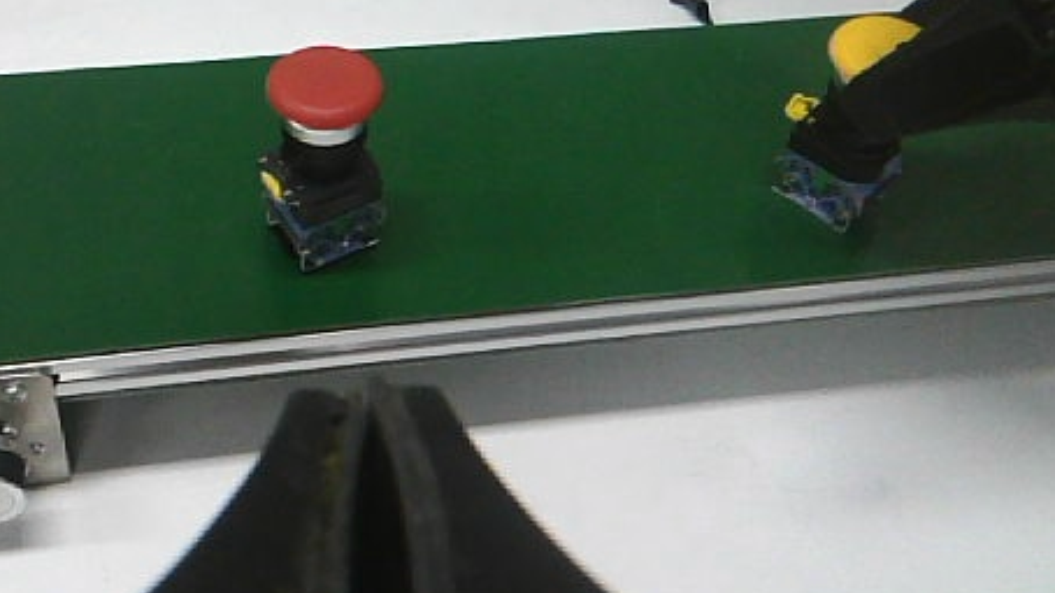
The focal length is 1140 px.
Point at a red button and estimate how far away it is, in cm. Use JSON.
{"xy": [324, 89], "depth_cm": 35.3}
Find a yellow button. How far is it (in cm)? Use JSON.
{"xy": [860, 43], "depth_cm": 38.9}
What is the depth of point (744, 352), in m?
0.47
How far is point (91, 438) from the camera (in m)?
0.43
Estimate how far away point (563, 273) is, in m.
0.41
